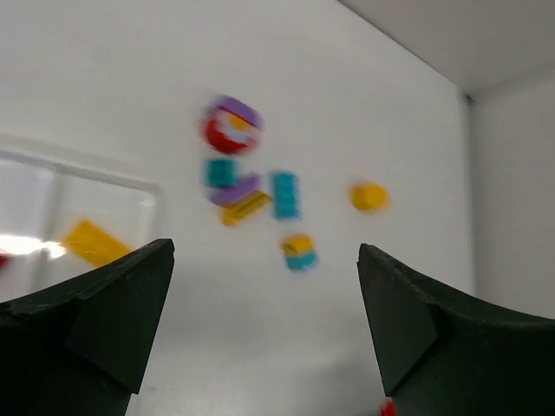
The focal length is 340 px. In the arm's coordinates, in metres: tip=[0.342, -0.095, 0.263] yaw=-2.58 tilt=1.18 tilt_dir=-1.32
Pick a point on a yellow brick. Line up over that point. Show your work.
Yellow brick: at (88, 242)
Where the gripper would land: (124, 263)
Error right in the image ≈ -0.036 m
Error up in the image ≈ 0.019 m
Image right, in the arm's axes = (cos(yaw), sin(yaw)) = (cos(-2.58), sin(-2.58)) = (-0.846, -0.533)
Image up, in the arm's axes = (-sin(yaw), cos(yaw)) = (0.533, -0.846)
Move = error right · image right + error up · image up = -0.036 · (-0.846, -0.533) + 0.019 · (0.533, -0.846) = (0.041, 0.003) m
Goal = tip + move = (0.342, -0.095) + (0.041, 0.003) = (0.383, -0.092) m
Distance to move = √(0.041² + 0.003²) = 0.041 m
Lined up before moving (within 0.02 m)? 0.041 ≥ 0.02, so no
